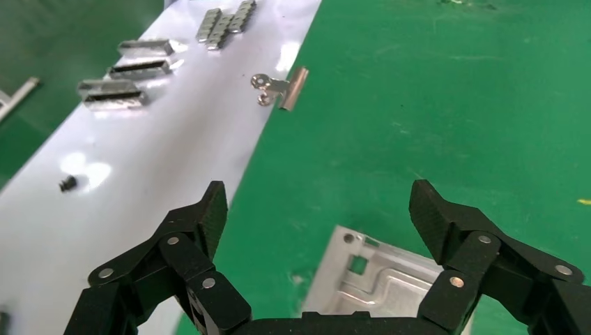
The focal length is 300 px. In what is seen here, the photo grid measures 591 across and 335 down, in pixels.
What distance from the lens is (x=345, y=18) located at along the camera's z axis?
42.7cm

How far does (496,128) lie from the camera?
293 mm

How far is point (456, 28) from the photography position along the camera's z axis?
37.6 centimetres

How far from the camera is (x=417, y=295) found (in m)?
0.224

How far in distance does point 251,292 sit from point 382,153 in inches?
6.97

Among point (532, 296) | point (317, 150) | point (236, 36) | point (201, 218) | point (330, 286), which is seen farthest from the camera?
point (236, 36)

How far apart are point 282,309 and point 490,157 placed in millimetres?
230

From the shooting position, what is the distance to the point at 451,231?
12.0cm

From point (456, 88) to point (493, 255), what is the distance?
282 mm

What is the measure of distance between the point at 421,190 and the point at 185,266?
108 millimetres

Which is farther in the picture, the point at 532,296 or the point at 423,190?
the point at 423,190

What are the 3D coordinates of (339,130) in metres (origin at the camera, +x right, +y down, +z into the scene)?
(0.046, -0.043, 0.324)

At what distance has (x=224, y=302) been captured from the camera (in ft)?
0.268

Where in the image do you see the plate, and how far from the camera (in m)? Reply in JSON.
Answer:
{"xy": [379, 279], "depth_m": 0.234}

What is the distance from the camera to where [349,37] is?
1.322 ft

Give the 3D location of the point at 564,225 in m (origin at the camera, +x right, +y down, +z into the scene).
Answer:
(0.211, 0.042, 0.237)

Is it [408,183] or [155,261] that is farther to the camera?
[408,183]

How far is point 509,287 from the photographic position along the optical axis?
0.100 m
